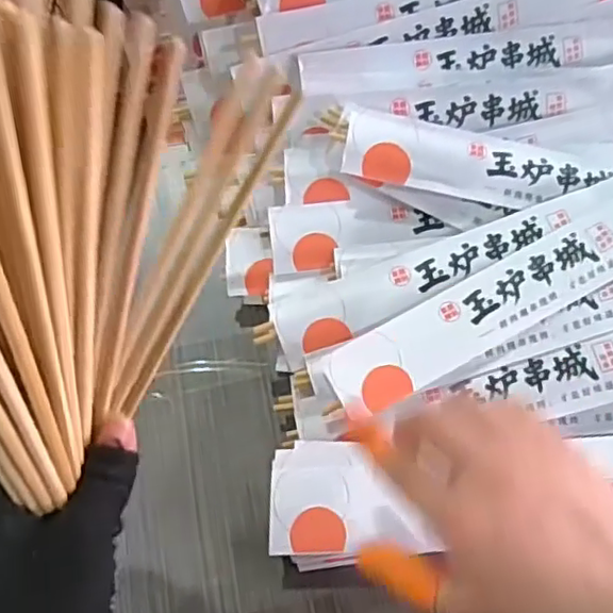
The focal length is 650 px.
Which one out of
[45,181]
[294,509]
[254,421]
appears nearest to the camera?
[45,181]

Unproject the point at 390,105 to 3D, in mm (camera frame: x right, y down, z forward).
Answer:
(56, -134, 431)

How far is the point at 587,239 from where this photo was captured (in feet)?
1.308

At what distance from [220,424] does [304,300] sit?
94 millimetres

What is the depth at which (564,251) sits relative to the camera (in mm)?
398

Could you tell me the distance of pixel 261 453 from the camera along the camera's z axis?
405 millimetres

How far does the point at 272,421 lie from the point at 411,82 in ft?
0.805

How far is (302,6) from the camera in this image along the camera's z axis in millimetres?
428

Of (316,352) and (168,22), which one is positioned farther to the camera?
(168,22)

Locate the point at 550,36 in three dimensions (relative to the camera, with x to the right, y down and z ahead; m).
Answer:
(0.170, -0.187, 0.443)

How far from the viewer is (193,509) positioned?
393 mm

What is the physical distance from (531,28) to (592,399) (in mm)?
255

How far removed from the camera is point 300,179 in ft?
1.415

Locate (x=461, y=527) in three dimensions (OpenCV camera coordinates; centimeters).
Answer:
(6.5, 9.2, 27.0)

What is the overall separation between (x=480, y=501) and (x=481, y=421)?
0.039 metres

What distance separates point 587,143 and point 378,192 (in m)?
0.150

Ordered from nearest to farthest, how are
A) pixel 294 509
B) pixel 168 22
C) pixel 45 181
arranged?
1. pixel 45 181
2. pixel 294 509
3. pixel 168 22

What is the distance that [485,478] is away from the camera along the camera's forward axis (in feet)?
0.900

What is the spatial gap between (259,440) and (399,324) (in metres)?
0.113

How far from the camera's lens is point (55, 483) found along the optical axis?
28.4cm

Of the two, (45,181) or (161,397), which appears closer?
(45,181)

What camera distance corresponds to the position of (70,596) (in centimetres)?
26.9
